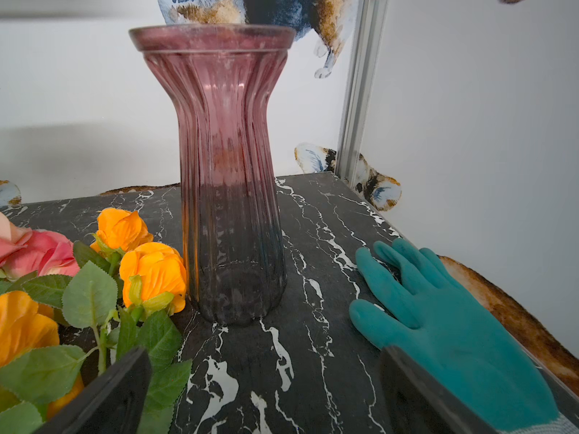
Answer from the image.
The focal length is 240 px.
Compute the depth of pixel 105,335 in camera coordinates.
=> It's roughly 18.1 cm from the lens.
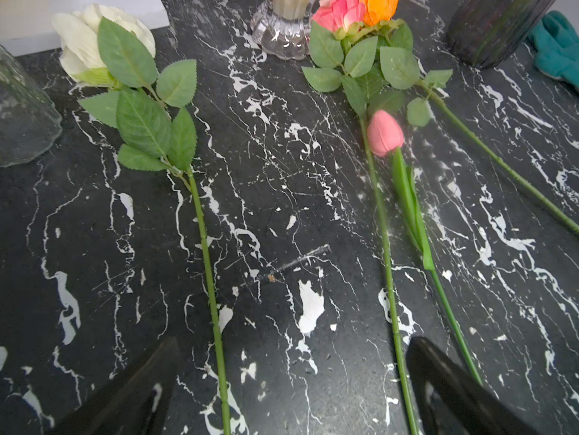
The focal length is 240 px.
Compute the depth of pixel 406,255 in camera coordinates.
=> It's roughly 24.7 cm from the lens.
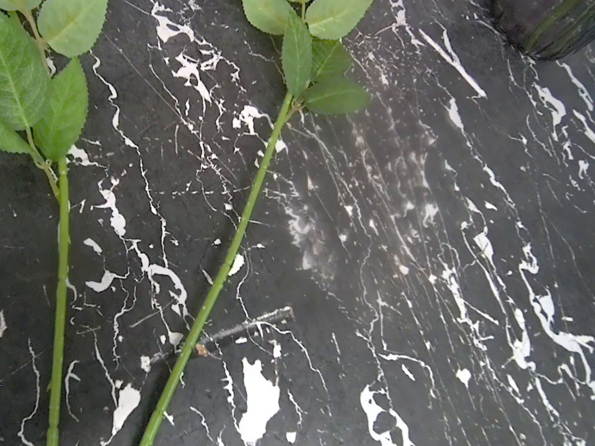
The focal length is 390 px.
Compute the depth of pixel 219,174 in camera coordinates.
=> It's roughly 25.8 cm from the lens.
